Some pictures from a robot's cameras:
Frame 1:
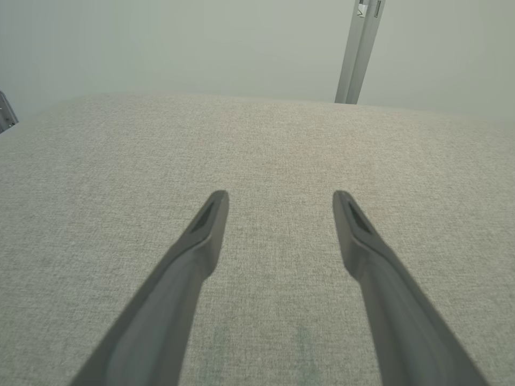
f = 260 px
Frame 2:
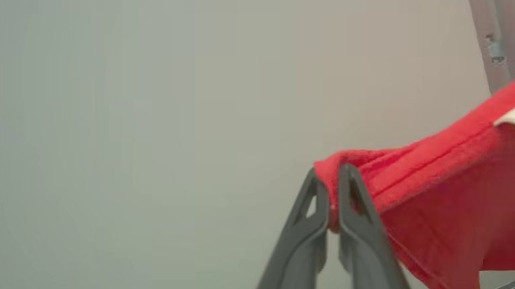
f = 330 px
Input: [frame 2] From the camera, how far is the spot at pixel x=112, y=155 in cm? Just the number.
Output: 41.9
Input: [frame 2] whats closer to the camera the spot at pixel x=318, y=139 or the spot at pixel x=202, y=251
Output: spot at pixel x=318, y=139
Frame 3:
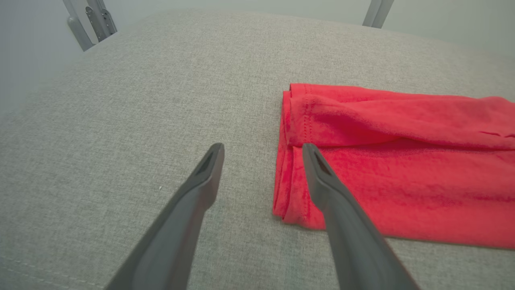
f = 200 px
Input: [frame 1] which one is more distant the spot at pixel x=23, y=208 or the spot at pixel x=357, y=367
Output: spot at pixel x=23, y=208
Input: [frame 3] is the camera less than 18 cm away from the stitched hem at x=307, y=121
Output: Yes
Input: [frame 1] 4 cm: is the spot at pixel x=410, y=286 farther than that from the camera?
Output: Yes
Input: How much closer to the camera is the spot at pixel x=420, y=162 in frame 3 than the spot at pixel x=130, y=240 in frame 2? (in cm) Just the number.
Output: 31.9
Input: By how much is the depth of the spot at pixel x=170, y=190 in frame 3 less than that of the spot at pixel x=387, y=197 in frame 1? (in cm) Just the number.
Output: 9.4
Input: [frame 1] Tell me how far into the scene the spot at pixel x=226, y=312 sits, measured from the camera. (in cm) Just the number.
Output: 16.5
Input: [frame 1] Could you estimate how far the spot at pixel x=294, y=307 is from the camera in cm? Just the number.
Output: 16.6
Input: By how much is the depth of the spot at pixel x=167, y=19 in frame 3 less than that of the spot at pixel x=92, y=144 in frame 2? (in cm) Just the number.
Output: 7.1
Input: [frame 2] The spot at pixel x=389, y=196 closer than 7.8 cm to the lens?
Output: No
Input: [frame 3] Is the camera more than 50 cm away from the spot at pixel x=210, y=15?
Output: No
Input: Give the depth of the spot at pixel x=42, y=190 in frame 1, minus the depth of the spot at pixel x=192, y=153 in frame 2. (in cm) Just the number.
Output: -17.2
